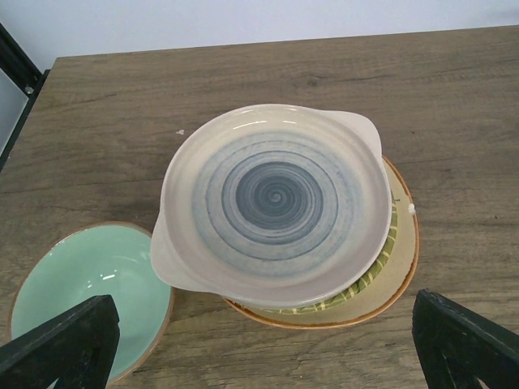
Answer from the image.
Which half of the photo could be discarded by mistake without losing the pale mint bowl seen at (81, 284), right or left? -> Right.
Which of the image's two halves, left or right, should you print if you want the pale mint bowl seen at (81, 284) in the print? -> Left.
